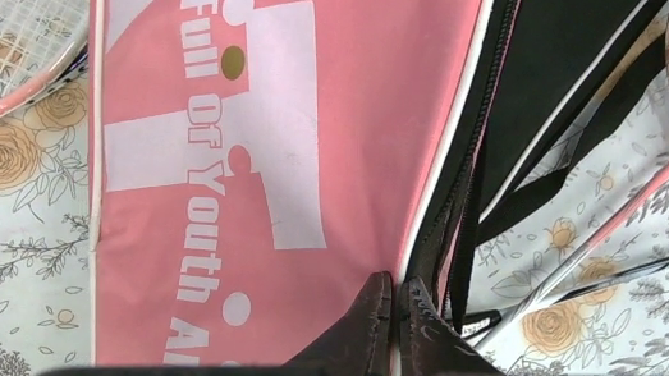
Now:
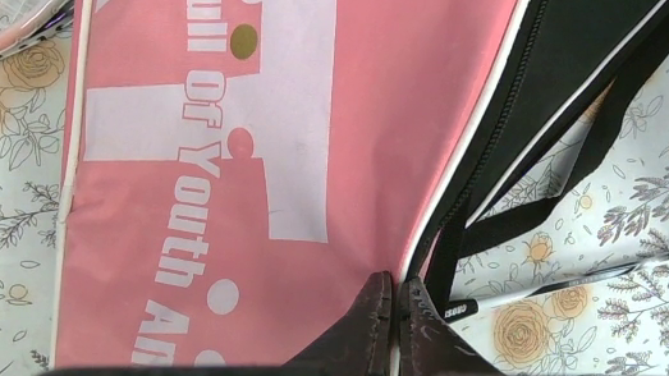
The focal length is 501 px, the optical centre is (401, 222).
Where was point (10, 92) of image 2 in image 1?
[44, 133]
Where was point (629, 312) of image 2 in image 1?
[664, 292]
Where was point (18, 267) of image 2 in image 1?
[64, 294]
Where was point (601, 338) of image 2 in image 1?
[637, 320]
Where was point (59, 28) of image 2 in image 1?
[81, 69]
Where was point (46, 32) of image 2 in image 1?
[70, 74]
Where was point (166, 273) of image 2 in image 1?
[186, 290]
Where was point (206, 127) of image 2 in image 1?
[209, 148]
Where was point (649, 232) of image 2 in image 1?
out of view
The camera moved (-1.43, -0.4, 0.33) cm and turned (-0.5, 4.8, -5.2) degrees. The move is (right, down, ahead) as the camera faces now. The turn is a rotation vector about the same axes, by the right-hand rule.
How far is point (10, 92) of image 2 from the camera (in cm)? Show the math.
Match in image 1: (44, 133)
Lens distortion: small
Corrected for the turn = (44, 133) rotated by (0.5, -4.8, 5.2) degrees = (-13, 86)
Parallax in x = -13 - 10 = -23 px
Pixels from centre = -13 - 401 = -414 px
Depth = (focal length × move right - pixels from centre × move ahead) / parallax = (501 × (-1.43) - (-414) × 0.33) / (-23) = (-716.43 - (-136.62)) / (-23) = -579.81 / (-23) = 25.2 cm
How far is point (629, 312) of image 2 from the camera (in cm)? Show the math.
Match in image 1: (664, 292)
Lens distortion: small
Corrected for the turn = (664, 292) rotated by (0.5, -4.8, 5.2) degrees = (606, 306)
Parallax in x = 606 - 629 = -23 px
Pixels from centre = 606 - 401 = 205 px
Depth = (focal length × move right - pixels from centre × move ahead) / parallax = (501 × (-1.43) - 205 × 0.33) / (-23) = (-716.43 - 67.65) / (-23) = -784.08 / (-23) = 34.1 cm
